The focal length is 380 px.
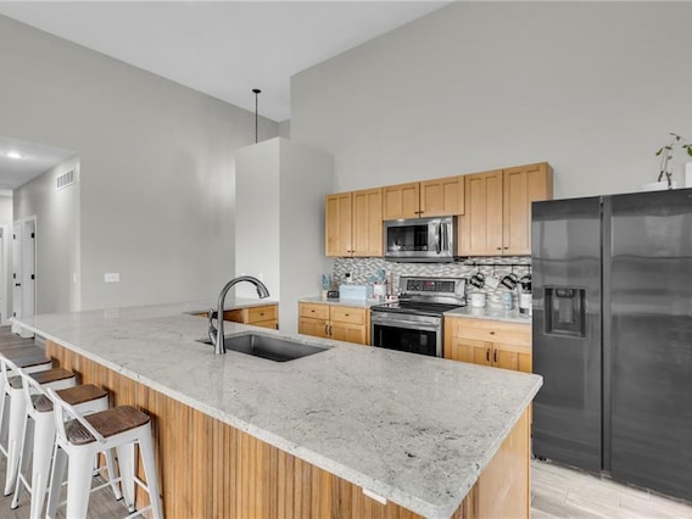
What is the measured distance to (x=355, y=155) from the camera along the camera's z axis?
4.66 metres

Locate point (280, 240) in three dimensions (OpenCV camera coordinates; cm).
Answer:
(-72, -21, 418)

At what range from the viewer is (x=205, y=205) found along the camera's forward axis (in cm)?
604

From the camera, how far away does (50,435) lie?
187 cm

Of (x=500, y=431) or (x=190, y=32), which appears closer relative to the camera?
(x=500, y=431)

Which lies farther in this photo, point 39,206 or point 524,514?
point 39,206

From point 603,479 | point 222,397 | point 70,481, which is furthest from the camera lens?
point 603,479

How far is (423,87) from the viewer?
4.11 meters

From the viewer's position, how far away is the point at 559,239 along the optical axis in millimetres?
2521

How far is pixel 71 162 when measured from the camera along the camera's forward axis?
495 centimetres

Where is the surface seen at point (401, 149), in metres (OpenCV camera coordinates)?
(0.63, -1.25, 4.28)

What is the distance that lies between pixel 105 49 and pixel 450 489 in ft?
19.7

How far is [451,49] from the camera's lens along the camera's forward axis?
3.90 metres

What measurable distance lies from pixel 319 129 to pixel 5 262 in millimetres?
7764

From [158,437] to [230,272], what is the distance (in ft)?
15.7

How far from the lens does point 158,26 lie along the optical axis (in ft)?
14.1

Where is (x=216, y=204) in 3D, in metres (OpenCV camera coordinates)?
(-2.11, -0.91, 6.20)

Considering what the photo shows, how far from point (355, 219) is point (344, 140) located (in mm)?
1206

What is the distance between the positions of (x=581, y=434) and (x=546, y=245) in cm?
125

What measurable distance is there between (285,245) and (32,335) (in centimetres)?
556

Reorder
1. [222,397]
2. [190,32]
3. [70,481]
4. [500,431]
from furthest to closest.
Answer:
[190,32] → [70,481] → [222,397] → [500,431]

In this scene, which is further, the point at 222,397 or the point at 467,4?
the point at 467,4

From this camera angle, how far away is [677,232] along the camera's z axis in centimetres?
212
